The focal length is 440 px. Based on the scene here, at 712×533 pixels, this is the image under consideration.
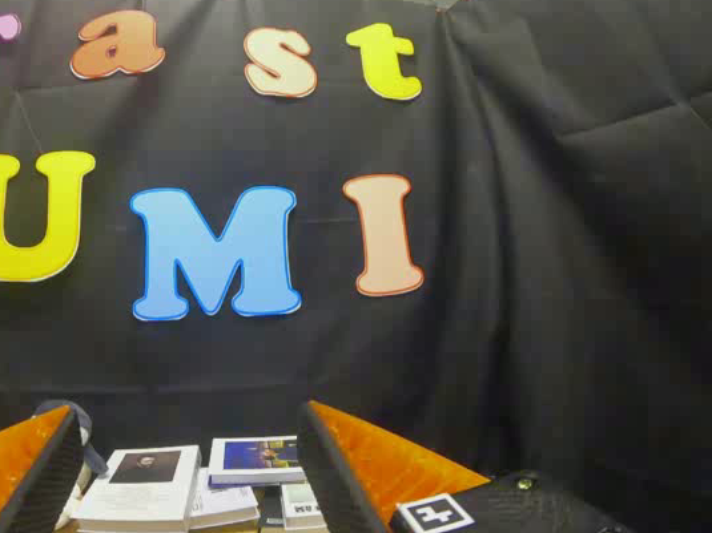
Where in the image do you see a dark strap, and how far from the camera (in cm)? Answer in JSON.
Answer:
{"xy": [95, 461], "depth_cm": 54.8}

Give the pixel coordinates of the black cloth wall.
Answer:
[591, 251]

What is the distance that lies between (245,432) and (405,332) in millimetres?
434

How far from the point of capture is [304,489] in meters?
0.595

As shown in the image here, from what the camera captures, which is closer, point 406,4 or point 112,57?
point 112,57

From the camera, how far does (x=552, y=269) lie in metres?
0.932

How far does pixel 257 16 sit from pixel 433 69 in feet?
1.692

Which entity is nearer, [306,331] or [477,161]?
[306,331]

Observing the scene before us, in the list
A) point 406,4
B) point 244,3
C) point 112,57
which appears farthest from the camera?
point 406,4

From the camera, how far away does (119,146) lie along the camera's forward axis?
2.628 ft

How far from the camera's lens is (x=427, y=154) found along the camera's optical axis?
1.075 metres

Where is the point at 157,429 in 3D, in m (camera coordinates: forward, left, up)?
(0.794, 0.385, -0.408)

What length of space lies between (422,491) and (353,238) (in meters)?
0.894

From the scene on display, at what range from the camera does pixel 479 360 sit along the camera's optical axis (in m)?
0.995

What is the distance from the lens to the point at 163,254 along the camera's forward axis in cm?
82.6

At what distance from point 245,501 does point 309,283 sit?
0.532 metres

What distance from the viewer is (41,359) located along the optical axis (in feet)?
2.307

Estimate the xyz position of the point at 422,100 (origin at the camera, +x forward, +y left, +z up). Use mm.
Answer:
(1103, -210, 495)

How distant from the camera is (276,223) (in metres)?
0.919
